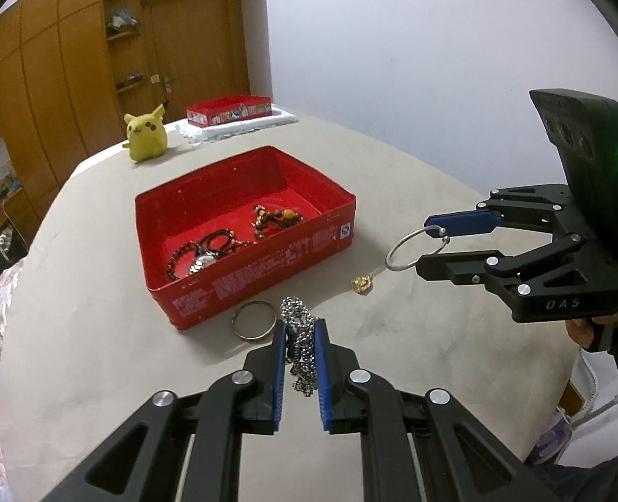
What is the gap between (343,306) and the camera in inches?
10.53

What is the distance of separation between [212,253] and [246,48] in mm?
2869

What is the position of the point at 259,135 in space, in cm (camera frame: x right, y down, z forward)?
(-14.0, -33.2, 68.6)

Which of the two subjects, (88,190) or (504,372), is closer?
(504,372)

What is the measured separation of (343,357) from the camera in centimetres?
9.1

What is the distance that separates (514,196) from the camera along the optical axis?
0.153 metres

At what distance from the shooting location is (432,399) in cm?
6.3

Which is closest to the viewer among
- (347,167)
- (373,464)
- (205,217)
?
(373,464)

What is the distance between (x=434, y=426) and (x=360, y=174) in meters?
0.483

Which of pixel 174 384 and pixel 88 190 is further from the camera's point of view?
pixel 88 190

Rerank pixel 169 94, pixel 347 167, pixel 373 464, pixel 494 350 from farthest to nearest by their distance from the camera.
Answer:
pixel 169 94, pixel 347 167, pixel 494 350, pixel 373 464

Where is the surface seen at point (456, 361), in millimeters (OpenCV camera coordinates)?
(147, 107, 210)

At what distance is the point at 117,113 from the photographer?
1402mm

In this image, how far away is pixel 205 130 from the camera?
26.23 inches

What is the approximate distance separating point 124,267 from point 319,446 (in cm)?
34.9

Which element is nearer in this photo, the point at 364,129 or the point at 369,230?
the point at 369,230

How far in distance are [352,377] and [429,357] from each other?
0.606 feet

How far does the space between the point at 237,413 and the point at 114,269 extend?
0.370 m

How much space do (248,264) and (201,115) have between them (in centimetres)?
70.6

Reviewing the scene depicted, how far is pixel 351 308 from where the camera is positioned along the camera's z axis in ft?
0.871

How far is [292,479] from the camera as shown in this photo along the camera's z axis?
0.468ft

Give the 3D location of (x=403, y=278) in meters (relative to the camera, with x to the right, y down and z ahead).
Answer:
(0.113, 0.032, 0.294)

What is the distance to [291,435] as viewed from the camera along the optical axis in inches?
6.76
